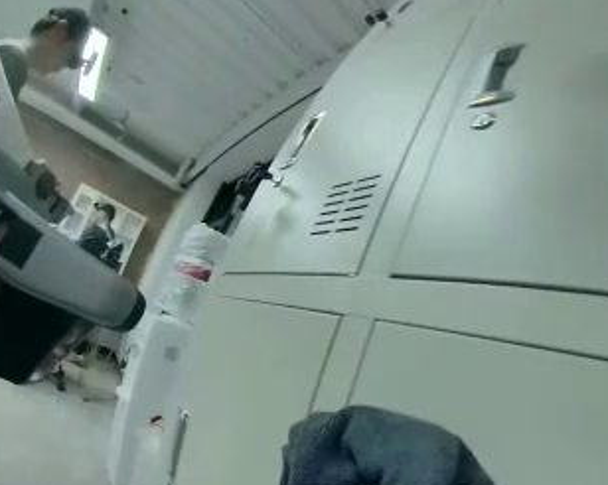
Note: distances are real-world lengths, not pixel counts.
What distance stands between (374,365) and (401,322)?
0.103 ft

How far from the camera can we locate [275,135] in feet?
10.222

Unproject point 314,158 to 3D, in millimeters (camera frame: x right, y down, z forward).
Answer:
(11, -105, 397)

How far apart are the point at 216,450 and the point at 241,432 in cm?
5.2

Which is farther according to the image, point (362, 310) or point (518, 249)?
point (362, 310)

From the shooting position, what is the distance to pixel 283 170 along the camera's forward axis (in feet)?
1.510

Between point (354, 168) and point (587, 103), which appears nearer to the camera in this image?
point (587, 103)

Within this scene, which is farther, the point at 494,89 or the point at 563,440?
the point at 494,89

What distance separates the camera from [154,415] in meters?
1.205

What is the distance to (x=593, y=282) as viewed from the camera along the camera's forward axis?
92 millimetres

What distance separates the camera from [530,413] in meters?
0.084

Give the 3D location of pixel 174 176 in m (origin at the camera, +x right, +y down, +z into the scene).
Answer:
(-1.964, -1.037, 4.873)

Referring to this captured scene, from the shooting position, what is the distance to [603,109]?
0.447ft

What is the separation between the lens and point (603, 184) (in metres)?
0.113

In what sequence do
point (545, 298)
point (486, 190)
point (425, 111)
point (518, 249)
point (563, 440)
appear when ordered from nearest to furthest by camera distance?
point (563, 440)
point (545, 298)
point (518, 249)
point (486, 190)
point (425, 111)

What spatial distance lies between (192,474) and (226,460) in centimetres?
8.1

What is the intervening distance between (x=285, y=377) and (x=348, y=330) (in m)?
0.069

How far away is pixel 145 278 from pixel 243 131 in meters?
2.288

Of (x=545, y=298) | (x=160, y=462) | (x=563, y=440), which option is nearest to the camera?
(x=563, y=440)

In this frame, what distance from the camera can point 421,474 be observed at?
7.4 centimetres

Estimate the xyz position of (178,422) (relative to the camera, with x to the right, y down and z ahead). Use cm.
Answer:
(-16.9, 20.5, 33.5)

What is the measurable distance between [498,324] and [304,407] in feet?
0.463

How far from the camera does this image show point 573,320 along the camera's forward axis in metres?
0.091
